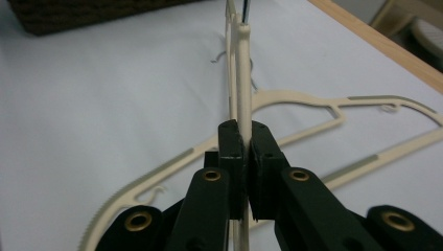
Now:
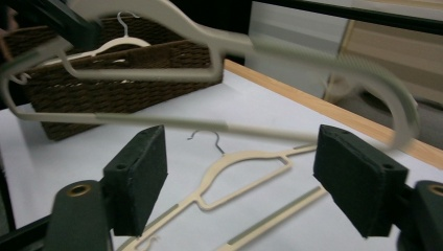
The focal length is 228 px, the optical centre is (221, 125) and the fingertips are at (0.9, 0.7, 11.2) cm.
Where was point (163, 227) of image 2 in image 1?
[172, 176]
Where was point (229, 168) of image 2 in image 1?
[263, 110]
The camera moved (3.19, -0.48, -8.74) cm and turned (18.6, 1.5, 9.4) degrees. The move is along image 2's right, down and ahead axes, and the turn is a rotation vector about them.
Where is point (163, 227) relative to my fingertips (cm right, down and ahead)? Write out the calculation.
In image 1: (172, 176)
Lens distortion: small
With the camera's turn undone = (172, 176) rotated by (-18.6, -1.5, -9.4) degrees = (175, 273)
Shift in y = 273 - 227 = 46 px
Pixels from centre = 273 - 125 = 148 px
Depth = (focal length × move down - pixels from centre × move ahead) / shift = (228 × (-0.48) - 148 × (-8.74)) / 46 = (-109.44 - (-1293.52)) / 46 = 1184.08 / 46 = 25.7 cm
Right of the camera ≈ -6.5 cm
Down from the camera ≈ 11.7 cm
From the fingertips = (right, down, depth) - fingertips = (-6.5, 11.7, 25.7) - (0.9, 0.7, 11.2) = (-7.4, 11.0, 14.5) cm
Would the fingertips close on that exact spot? no
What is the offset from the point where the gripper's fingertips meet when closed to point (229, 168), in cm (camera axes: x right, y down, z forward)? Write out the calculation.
In image 1: (263, 110)
Lens distortion: small
With the camera's turn undone = (263, 110) rotated by (-18.6, -1.5, -9.4) degrees = (261, 178)
Shift in x = 261 - 229 = 32 px
Pixels from centre = 261 - 221 = 40 px
Depth = (focal length × move right - pixels from centre × move ahead) / shift = (228 × 3.19 - 40 × (-8.74)) / 32 = (727.32 - (-349.6)) / 32 = 1076.92 / 32 = 33.7 cm
Right of the camera = (x - centre x) × depth / focal length = (229 - 221) × 33.7 / 228 = 1.2 cm
Down from the camera = (y - centre y) × depth / focal length = (168 - 125) × 33.7 / 228 = 6.4 cm
From the fingertips = (right, down, depth) - fingertips = (1.2, 6.4, 33.7) - (0.9, 0.7, 11.2) = (0.3, 5.7, 22.5) cm
Would the fingertips close on that exact spot? no
